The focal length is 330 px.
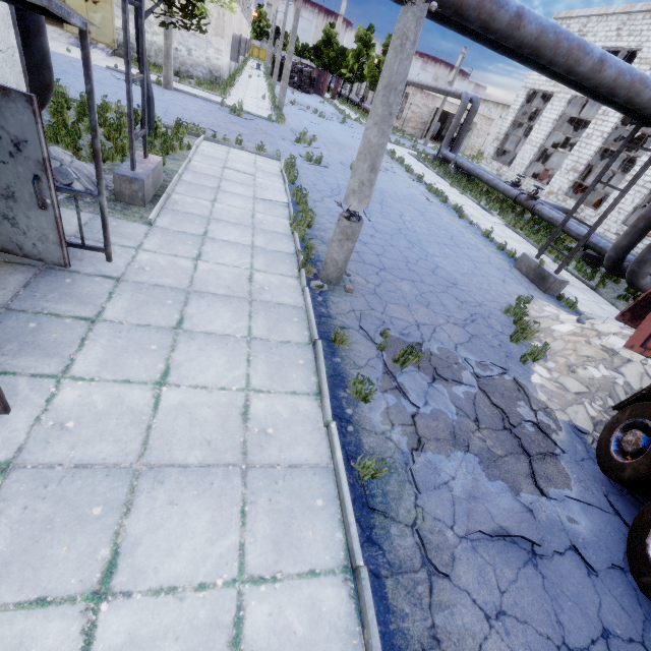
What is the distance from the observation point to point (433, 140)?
48.7 meters

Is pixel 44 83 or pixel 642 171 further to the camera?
pixel 642 171

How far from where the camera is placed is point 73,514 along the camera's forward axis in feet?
8.91

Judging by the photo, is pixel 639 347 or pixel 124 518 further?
pixel 639 347

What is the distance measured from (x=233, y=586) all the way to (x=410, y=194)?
1654 cm

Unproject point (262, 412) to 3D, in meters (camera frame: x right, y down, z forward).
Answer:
(-0.77, 1.07, 4.01)

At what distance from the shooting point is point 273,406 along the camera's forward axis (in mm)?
4125

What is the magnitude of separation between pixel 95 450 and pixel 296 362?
2554mm

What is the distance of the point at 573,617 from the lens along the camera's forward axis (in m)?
3.27

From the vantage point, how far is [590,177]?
3166cm

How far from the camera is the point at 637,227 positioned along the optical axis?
10969 millimetres

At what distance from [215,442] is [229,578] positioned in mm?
1240

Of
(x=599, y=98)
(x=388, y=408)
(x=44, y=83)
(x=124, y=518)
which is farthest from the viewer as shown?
(x=599, y=98)

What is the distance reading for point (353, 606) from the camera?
9.19 ft

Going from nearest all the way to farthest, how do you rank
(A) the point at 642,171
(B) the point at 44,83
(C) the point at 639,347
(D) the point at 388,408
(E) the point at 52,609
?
(E) the point at 52,609 → (D) the point at 388,408 → (C) the point at 639,347 → (B) the point at 44,83 → (A) the point at 642,171

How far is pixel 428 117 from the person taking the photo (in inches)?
1689

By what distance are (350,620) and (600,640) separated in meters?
2.60

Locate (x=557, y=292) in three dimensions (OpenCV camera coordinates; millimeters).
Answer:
(7604, -1081, 10648)

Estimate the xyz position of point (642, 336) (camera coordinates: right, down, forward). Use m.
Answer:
(5.13, 0.17, 5.27)

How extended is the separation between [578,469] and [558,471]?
0.42m

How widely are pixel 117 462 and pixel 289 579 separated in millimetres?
1918

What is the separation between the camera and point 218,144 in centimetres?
1252

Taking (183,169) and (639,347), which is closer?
(639,347)
